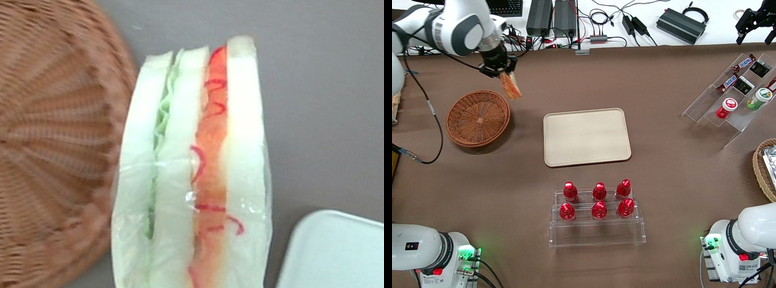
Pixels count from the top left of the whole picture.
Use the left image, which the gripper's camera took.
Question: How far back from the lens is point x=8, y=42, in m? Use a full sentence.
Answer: Point x=8, y=42 lies at roughly 0.418 meters from the camera.

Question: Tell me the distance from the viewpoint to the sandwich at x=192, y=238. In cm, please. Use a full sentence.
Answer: In this image, the depth of the sandwich at x=192, y=238 is roughly 13.9 centimeters.

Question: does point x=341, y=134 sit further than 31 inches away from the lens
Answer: no

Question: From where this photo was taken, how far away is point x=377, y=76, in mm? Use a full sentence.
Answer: Measured from the camera, point x=377, y=76 is 425 millimeters away.

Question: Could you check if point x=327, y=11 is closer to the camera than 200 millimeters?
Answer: no

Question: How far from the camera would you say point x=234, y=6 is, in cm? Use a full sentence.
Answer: The distance from the camera to point x=234, y=6 is 42.3 centimeters.

